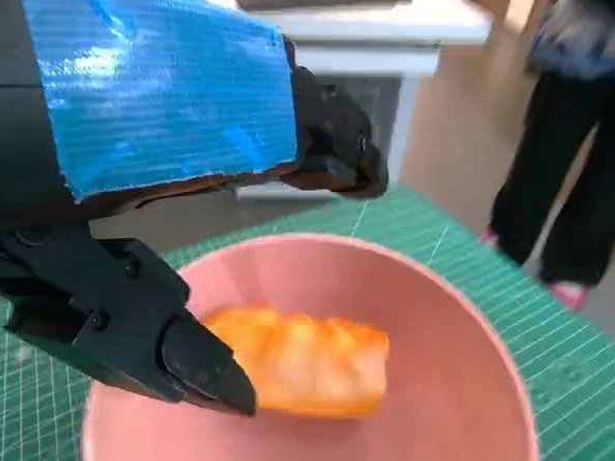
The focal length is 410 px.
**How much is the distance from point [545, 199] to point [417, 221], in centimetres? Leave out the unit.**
89

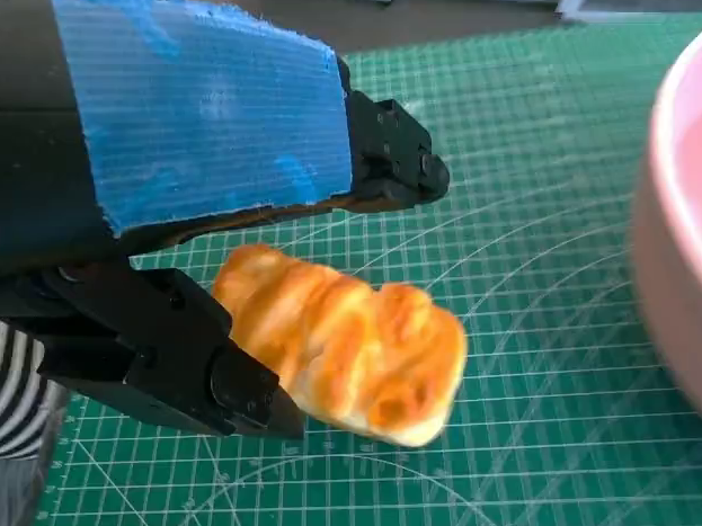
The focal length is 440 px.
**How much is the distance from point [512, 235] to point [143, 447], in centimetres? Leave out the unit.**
20

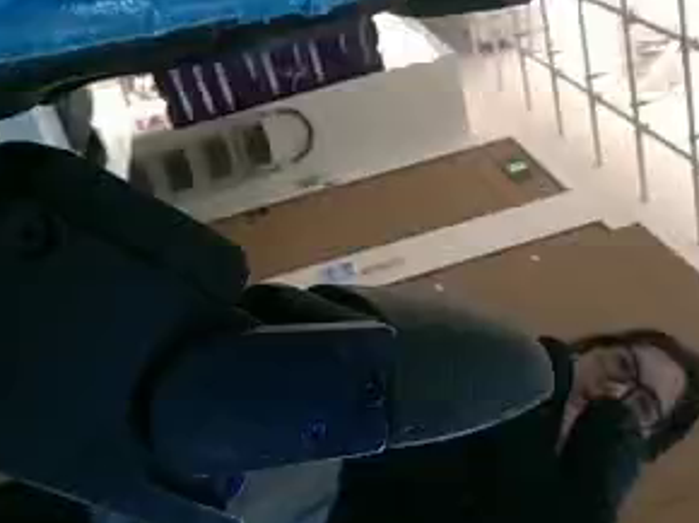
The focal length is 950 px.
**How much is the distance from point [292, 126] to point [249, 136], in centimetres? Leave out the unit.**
22

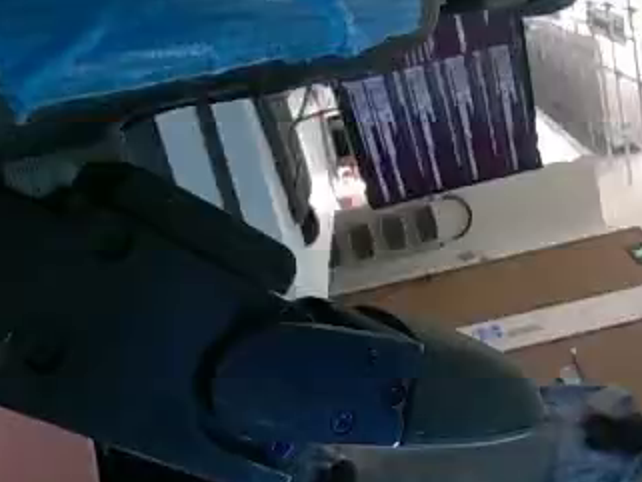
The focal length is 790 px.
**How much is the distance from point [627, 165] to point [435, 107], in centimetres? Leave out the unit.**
418

